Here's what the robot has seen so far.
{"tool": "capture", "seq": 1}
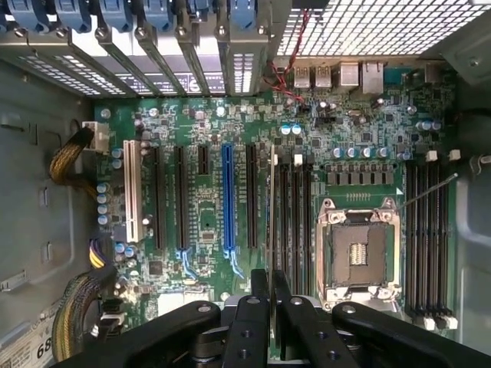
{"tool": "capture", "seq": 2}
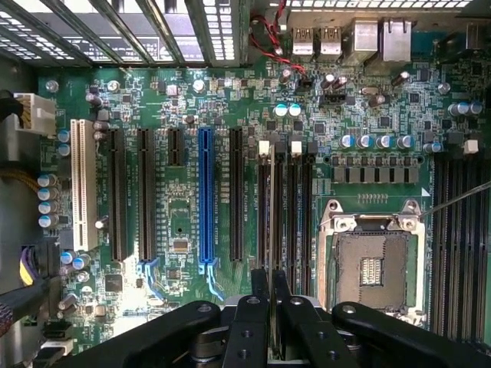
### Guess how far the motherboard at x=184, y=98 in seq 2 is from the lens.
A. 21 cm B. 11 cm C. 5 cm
A

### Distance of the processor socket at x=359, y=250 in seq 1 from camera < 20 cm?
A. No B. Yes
A

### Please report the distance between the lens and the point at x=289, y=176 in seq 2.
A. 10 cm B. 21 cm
B

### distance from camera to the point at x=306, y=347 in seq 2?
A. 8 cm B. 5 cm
A

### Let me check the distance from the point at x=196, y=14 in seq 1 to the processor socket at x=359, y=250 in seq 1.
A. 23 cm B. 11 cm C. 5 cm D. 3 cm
A

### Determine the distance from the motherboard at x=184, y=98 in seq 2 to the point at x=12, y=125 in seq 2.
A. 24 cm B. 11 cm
B

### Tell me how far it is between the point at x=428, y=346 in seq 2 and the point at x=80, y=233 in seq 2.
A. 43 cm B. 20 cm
B

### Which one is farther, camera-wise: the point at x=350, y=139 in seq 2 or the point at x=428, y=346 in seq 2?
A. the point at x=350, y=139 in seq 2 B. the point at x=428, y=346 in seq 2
A

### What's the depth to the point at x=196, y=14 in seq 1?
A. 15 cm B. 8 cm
A

